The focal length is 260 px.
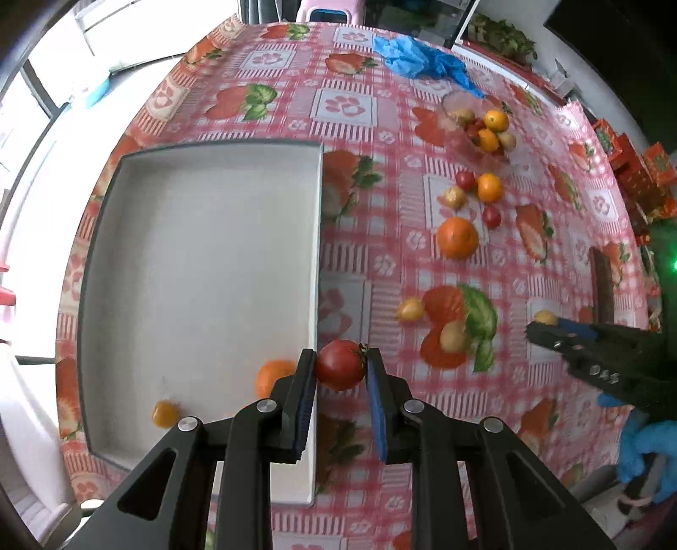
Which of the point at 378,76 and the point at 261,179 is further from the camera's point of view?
the point at 378,76

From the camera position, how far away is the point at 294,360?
196mm

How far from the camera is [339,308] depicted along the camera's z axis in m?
0.212

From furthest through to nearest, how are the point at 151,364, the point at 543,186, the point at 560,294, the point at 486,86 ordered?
the point at 486,86 > the point at 543,186 > the point at 560,294 > the point at 151,364

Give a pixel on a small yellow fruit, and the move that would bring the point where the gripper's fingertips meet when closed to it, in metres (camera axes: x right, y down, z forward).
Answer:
(164, 413), offset (-0.138, 0.063, 0.023)

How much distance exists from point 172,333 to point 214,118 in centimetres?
24.9

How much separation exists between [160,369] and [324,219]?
0.645ft

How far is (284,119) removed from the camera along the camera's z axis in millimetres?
247

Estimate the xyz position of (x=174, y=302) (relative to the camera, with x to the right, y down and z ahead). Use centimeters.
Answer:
(-14.2, 1.2, 18.9)

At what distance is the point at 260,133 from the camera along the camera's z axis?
24.0 centimetres

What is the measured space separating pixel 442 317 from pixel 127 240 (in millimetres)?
311

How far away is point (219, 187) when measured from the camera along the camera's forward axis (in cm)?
21.6

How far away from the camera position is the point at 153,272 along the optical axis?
19.0cm

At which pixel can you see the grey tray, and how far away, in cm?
(203, 270), 19.9 cm

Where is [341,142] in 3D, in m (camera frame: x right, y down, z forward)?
(0.000, -0.156, 0.248)

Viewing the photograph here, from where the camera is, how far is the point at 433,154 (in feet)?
0.864

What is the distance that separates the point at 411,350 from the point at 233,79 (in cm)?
41.0

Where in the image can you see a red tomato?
[341,370]

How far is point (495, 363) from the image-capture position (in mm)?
220

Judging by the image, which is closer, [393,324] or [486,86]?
[393,324]
